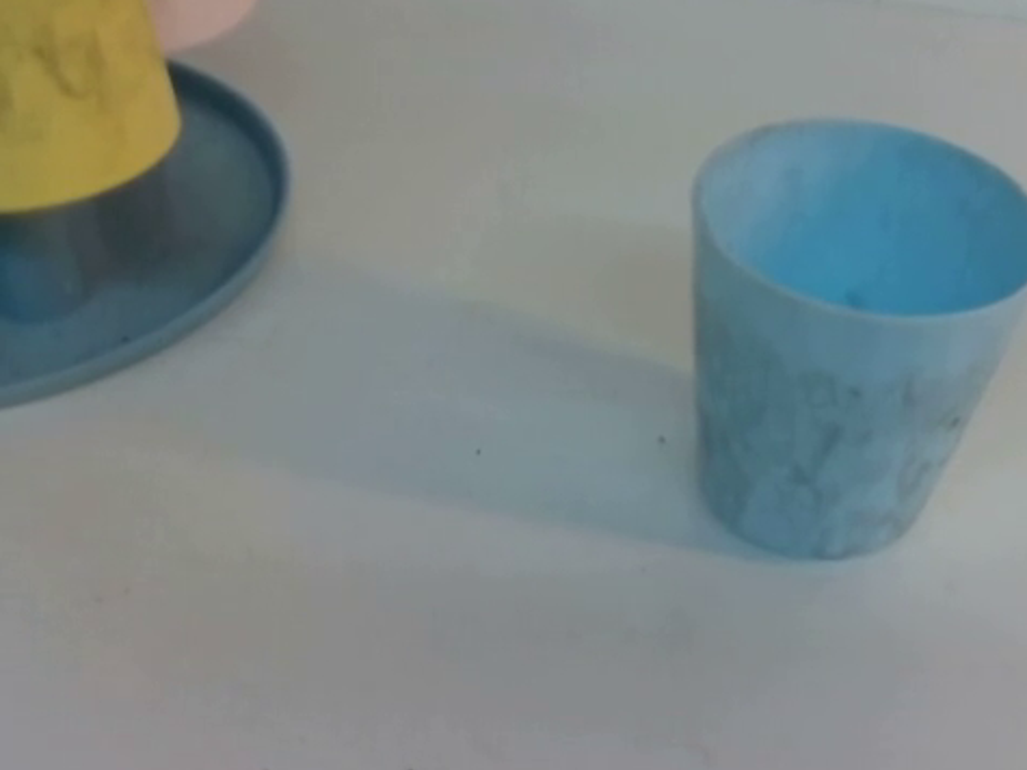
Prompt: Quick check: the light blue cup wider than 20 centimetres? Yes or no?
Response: no

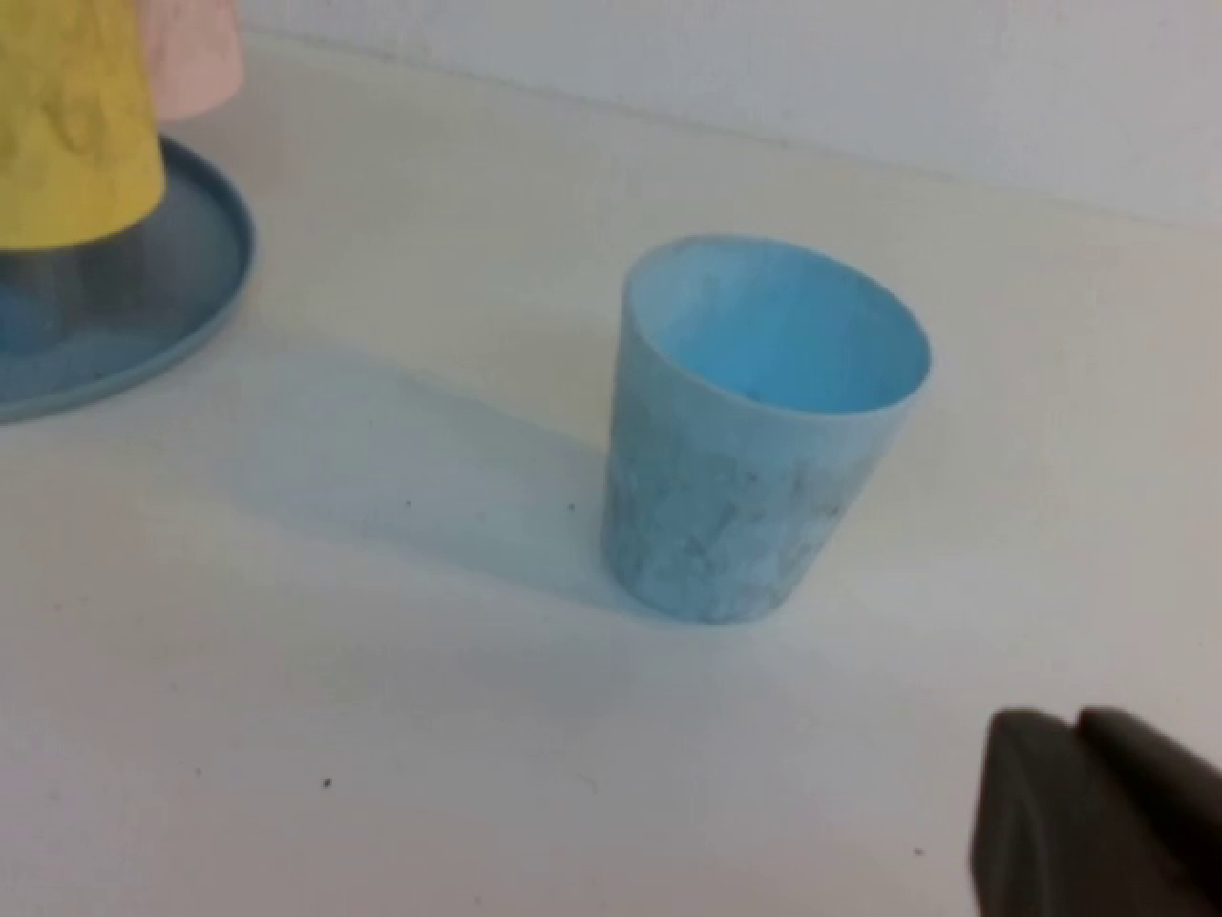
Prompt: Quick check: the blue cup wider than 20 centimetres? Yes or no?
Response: no

